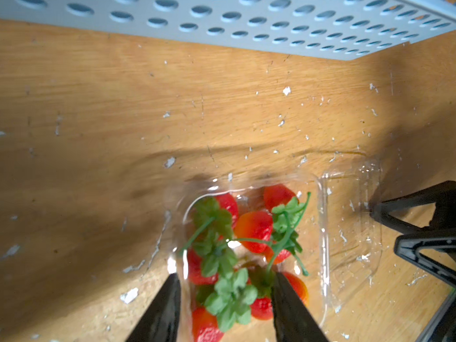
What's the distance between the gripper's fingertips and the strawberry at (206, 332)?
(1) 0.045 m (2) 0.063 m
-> 1
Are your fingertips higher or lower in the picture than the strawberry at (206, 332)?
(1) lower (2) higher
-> 2
